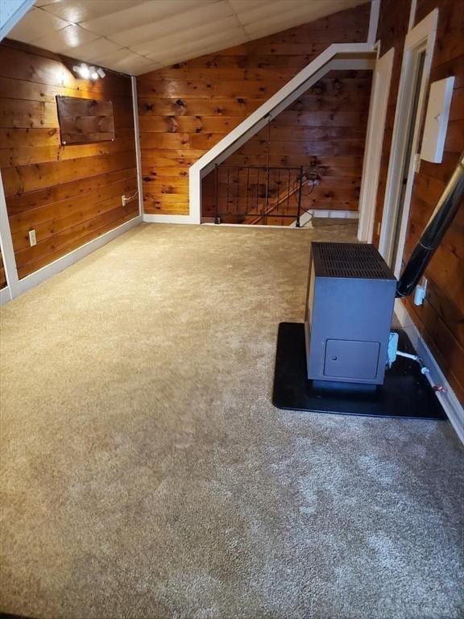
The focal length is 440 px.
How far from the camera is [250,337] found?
276 cm

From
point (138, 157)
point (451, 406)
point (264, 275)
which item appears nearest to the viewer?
point (451, 406)

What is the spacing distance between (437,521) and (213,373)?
1.24 m

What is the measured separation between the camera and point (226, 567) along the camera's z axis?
51.2 inches

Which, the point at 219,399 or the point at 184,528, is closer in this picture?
the point at 184,528

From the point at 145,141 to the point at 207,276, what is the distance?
2.85 metres

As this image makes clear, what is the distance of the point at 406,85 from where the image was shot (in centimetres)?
333

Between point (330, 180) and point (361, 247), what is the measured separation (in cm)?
470

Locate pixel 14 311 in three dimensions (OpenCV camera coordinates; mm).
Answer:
(-1527, 14, 3119)

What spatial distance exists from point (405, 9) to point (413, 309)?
2392 mm

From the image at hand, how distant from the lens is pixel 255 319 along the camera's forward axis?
9.89 feet

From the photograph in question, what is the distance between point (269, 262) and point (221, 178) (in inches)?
131

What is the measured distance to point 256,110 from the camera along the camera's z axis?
17.7 ft

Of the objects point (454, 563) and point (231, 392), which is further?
point (231, 392)

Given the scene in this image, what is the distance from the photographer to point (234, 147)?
659cm

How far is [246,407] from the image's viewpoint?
2066 mm

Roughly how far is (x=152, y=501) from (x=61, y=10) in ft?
9.62

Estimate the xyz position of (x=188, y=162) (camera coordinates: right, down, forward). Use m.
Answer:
(-0.57, -1.94, 5.84)

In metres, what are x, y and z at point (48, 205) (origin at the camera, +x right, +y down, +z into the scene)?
(-1.55, -0.87, 3.74)

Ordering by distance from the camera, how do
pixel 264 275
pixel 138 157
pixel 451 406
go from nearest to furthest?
pixel 451 406 → pixel 264 275 → pixel 138 157

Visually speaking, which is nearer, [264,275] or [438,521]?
[438,521]

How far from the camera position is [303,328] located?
2.87 meters

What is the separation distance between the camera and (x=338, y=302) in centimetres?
200
